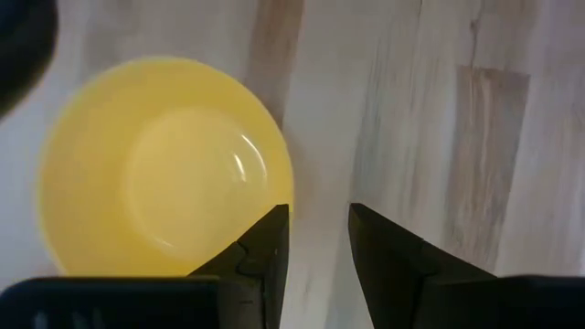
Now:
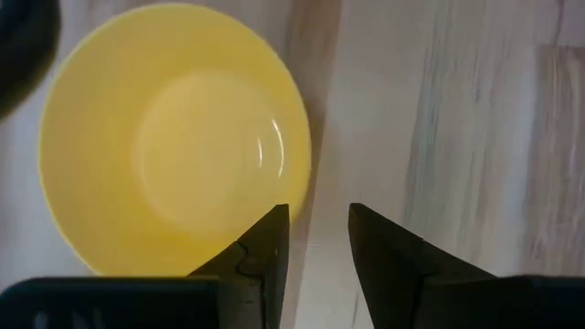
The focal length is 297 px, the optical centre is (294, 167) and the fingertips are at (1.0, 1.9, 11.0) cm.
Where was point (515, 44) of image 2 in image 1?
[441, 63]
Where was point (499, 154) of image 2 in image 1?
[428, 153]
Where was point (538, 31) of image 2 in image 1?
[458, 55]
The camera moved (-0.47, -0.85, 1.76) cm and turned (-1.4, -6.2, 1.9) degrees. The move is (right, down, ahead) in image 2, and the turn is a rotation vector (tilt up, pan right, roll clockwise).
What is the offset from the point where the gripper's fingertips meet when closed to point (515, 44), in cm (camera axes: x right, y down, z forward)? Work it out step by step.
In image 1: (441, 63)
Lens distortion: small
Without the rotation = (441, 63) rotated by (1.4, 6.2, -1.9) degrees = (481, 42)
Disparity in x = 481 - 515 = -34 px
Pixels from centre = 481 - 294 = 187 px
Depth = (focal length * move right - pixels from centre * move ahead) / disparity = (297 * (-0.47) - 187 * 1.76) / (-34) = (-139.59 - 329.12) / (-34) = -468.71 / (-34) = 13.8 cm
Right of the camera ~ 10.4 cm
Down from the camera ~ -5.8 cm
Offset = (right, down, depth) - fingertips = (10.4, -5.8, 13.8) - (1.0, 1.9, 11.0) = (9.4, -7.7, 2.8) cm
Between the fingers? no
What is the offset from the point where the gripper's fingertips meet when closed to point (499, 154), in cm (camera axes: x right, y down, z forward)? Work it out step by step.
In image 1: (428, 153)
Lens distortion: small
Without the rotation = (428, 153) rotated by (1.4, 6.2, -1.9) degrees = (468, 139)
Disparity in x = 468 - 499 = -31 px
Pixels from centre = 468 - 294 = 174 px
Depth = (focal length * move right - pixels from centre * move ahead) / disparity = (297 * (-0.47) - 174 * 1.76) / (-31) = (-139.59 - 306.24) / (-31) = -445.83 / (-31) = 14.4 cm
Right of the camera ~ 10.1 cm
Down from the camera ~ -0.6 cm
Offset = (right, down, depth) - fingertips = (10.1, -0.6, 14.4) - (1.0, 1.9, 11.0) = (9.1, -2.5, 3.4) cm
Between the fingers? no
